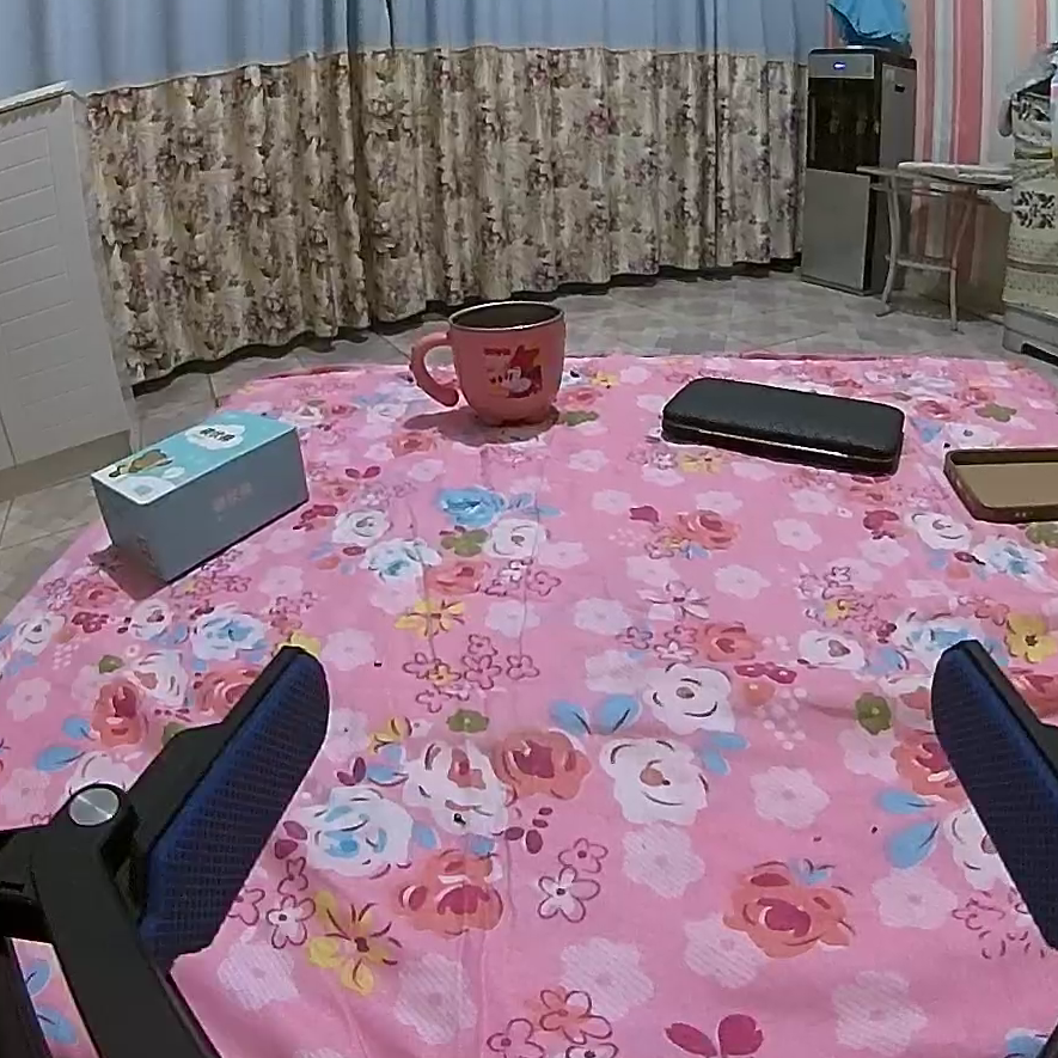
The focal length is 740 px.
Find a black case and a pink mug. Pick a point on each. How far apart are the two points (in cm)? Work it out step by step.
Black case: at (747, 416), depth ~ 46.6 cm
Pink mug: at (508, 346), depth ~ 46.3 cm
Difference in the image plane ~ 15.8 cm
Depth difference = 46.6 - 46.3 = 0.3 cm
Total distance = sqrt(difference in the image plane**2 + depth difference**2) = sqrt(15.8**2 + 0.3**2) = 15.8 cm
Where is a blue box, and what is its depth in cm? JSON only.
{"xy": [222, 476], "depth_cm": 34.2}
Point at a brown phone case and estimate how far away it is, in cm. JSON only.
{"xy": [1020, 481], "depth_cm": 40.4}
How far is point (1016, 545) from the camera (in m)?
0.346
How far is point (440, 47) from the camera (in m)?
2.144
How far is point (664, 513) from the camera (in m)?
0.385
